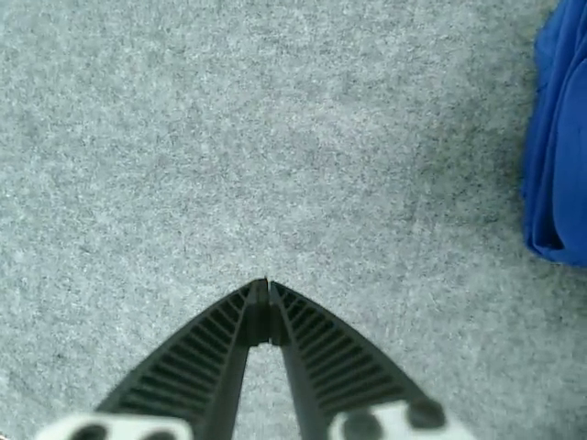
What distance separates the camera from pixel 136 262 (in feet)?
0.944

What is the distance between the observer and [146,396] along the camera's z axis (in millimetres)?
83

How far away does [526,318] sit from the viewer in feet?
0.767

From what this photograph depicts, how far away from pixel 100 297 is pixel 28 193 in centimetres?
9.5

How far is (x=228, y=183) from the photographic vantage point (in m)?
0.271

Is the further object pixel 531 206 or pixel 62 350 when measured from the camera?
pixel 62 350

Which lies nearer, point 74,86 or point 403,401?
point 403,401

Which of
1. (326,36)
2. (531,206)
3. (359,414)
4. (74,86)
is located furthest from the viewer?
(74,86)

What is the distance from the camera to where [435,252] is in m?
0.244

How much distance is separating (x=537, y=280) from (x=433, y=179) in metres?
0.080

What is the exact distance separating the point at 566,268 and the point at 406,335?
0.095 metres

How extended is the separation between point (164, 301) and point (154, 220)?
0.182ft

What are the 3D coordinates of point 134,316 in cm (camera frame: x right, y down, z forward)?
(-11.0, 6.7, 28.9)

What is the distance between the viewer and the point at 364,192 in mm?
251

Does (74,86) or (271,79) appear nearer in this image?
(271,79)

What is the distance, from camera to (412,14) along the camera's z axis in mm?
243

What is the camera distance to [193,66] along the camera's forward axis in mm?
273

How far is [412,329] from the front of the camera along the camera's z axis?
0.247 meters

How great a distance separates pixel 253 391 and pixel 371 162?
16.5cm

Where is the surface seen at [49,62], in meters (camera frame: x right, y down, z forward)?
(-0.174, -0.114, 0.298)

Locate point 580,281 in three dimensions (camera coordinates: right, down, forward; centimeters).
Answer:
(15.8, 3.3, 22.8)

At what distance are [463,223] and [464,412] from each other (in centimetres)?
10.9

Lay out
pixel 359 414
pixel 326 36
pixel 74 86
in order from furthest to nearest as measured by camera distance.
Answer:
pixel 74 86
pixel 326 36
pixel 359 414
